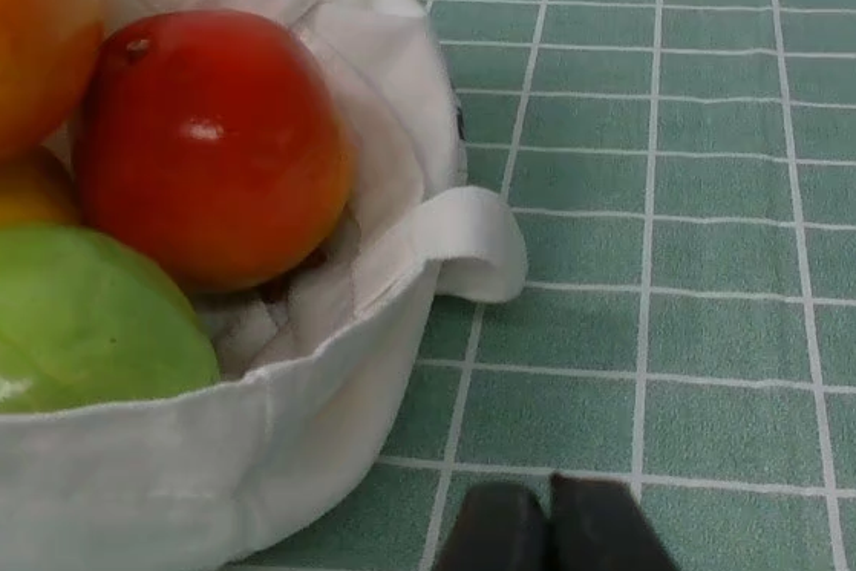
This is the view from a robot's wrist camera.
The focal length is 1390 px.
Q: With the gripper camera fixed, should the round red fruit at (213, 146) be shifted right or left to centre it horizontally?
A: Right.
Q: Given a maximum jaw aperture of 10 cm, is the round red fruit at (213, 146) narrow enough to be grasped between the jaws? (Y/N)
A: Y.
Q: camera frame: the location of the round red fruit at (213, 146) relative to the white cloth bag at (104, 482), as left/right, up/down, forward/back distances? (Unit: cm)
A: Right: 0.1 cm, up: 6.8 cm, forward: 9.1 cm.
